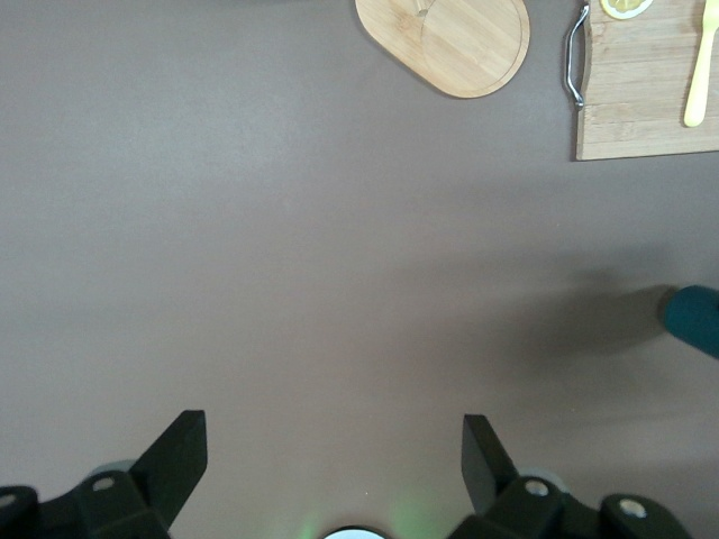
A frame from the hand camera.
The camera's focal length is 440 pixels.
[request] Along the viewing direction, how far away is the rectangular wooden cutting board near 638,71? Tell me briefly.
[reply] The camera is 0.513 m from the rectangular wooden cutting board near 638,71.
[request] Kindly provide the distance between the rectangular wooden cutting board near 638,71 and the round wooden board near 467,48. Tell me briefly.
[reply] Approximately 0.205 m.
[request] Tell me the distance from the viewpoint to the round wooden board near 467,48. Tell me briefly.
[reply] The depth is 0.513 m.
